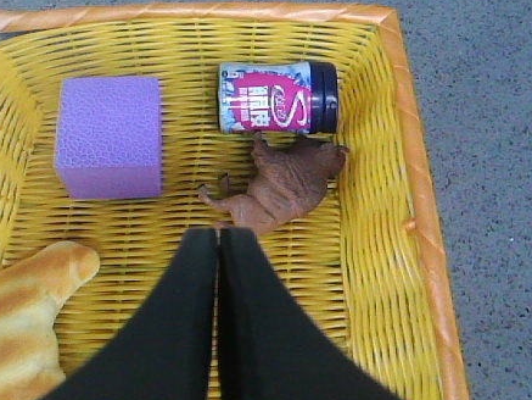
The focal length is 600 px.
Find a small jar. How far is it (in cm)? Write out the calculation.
Position in the image: (276, 98)
Edge pixels: (217, 98), (337, 98)
Size in pixels = 337 - 217 = 120 px
True size ~ 7.8 cm
Distance = focal length * true size / size in pixels = 600 * 7.8 / 120 = 39.0 cm
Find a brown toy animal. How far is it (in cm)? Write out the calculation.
Position in the image: (283, 184)
Edge pixels: (234, 220), (318, 141)
Size in pixels = sqrt((318 - 234)**2 + (220 - 141)**2) = 115 px
True size ~ 7.6 cm
Distance = focal length * true size / size in pixels = 600 * 7.6 / 115 = 39.7 cm
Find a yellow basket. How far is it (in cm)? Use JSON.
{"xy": [404, 153], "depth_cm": 34.9}
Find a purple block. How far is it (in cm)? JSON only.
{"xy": [111, 137], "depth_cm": 35.6}
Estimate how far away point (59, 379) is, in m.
0.322
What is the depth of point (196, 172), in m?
0.408
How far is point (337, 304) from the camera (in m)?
0.361
